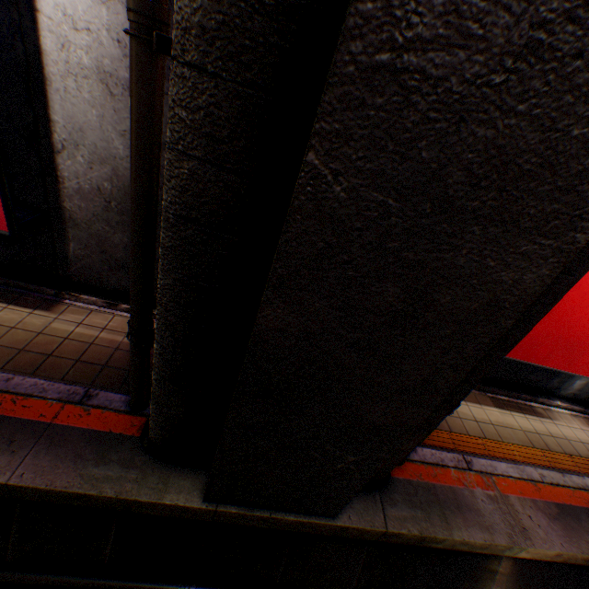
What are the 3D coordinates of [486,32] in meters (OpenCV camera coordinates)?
(0.70, -0.95, 1.07)

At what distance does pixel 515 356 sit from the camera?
4.83m

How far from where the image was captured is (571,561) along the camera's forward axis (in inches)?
162

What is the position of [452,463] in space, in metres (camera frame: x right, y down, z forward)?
(2.40, 2.56, 4.47)

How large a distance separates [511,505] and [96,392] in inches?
232

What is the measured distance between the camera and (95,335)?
4430mm

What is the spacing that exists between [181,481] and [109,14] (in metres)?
5.00

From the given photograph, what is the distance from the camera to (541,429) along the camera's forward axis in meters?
5.72

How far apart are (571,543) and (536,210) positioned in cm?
527

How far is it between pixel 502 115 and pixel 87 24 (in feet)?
13.5

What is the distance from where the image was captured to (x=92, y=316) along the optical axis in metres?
4.71

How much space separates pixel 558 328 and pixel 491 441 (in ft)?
7.14

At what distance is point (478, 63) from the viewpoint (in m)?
1.12

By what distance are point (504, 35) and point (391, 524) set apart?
175 inches

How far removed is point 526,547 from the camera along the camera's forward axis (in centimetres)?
379

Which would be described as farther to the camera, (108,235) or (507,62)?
(108,235)

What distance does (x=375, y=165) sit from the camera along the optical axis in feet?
4.31

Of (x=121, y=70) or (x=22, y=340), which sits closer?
(x=121, y=70)

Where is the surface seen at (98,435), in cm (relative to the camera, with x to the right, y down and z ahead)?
(-224, 162, 337)

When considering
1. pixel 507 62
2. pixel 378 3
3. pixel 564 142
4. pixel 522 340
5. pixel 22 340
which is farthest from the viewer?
pixel 522 340

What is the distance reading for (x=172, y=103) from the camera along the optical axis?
1609 mm

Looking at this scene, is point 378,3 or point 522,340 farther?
point 522,340

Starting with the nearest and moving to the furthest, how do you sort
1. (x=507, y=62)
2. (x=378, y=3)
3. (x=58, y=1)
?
(x=378, y=3), (x=507, y=62), (x=58, y=1)
